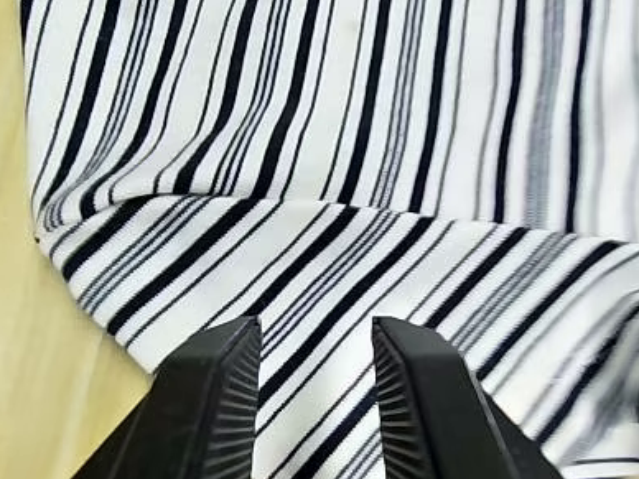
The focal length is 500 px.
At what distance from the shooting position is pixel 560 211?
12.2cm

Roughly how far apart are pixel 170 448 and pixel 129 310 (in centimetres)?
6.3

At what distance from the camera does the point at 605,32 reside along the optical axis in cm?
13.7

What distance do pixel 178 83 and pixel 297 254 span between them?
5.7cm

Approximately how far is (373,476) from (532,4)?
128 millimetres

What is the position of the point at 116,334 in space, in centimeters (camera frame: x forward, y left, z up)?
(11.6, 4.8, -2.3)

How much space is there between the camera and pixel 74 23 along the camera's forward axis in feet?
0.457

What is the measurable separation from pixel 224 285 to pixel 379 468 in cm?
5.5

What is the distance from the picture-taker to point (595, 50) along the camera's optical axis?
135 mm

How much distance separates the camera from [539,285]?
0.382ft

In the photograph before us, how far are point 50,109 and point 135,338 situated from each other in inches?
2.55

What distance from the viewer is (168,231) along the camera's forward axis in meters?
0.120

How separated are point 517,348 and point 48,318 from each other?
11.3cm

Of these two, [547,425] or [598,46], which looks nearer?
[547,425]

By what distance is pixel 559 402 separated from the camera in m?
0.109

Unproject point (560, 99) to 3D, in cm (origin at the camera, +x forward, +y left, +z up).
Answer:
(13.1, -6.1, 3.5)

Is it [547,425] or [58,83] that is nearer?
[547,425]

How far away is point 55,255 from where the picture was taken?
0.393 ft

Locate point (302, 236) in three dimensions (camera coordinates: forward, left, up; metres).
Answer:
(0.122, 0.004, 0.001)

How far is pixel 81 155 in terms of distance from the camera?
0.131m
